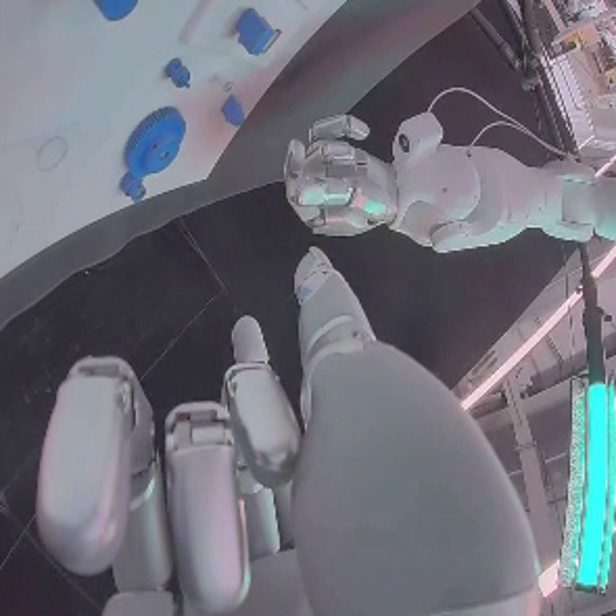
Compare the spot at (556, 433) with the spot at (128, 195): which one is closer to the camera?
The spot at (128, 195).
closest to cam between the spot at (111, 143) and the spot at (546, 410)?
The spot at (111, 143).
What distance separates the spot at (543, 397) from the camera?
2.249 m.
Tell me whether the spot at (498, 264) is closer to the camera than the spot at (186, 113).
No.
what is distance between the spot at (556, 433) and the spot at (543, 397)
0.340 m.
